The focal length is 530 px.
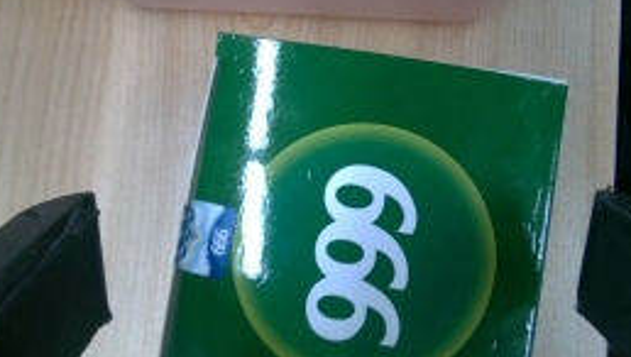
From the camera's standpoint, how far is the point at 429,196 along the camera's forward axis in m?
0.111

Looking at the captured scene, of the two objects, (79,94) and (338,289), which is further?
(79,94)

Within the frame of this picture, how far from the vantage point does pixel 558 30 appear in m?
0.195

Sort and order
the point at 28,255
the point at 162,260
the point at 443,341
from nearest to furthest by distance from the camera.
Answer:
1. the point at 28,255
2. the point at 443,341
3. the point at 162,260

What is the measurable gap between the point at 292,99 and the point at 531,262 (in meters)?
0.060

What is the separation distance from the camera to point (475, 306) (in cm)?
10.9

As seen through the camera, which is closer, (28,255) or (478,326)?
(28,255)

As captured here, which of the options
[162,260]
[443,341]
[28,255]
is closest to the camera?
[28,255]

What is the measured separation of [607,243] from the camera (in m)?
0.089

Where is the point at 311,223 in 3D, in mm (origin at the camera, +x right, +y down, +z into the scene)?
(-1, 9, 111)

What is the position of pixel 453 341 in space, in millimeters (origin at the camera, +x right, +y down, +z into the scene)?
(28, 33, 108)

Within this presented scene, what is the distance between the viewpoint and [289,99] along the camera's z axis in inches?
4.47

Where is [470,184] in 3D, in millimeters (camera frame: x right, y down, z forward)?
(32, 1, 111)

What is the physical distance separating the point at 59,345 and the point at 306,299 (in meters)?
0.049

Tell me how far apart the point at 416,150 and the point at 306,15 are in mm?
103

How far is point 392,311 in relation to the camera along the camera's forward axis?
10.9 cm

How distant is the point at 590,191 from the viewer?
190 mm

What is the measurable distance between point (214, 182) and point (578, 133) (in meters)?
0.140

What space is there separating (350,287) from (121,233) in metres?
0.113

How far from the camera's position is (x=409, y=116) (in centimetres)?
11.3

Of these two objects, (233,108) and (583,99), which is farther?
(583,99)

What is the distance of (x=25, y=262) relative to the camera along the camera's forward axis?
6.9 centimetres
